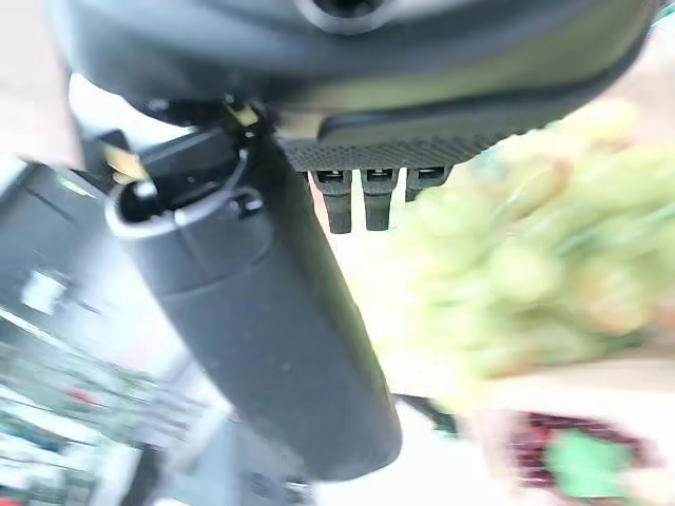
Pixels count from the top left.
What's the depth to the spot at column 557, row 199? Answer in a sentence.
The range from the camera to the spot at column 557, row 199 is 7.0 inches.

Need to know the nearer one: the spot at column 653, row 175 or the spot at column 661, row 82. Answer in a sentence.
In the comparison between the spot at column 653, row 175 and the spot at column 661, row 82, the closer to the camera is the spot at column 653, row 175.

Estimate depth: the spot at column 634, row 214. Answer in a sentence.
The distance from the camera to the spot at column 634, row 214 comes out to 6.3 inches.

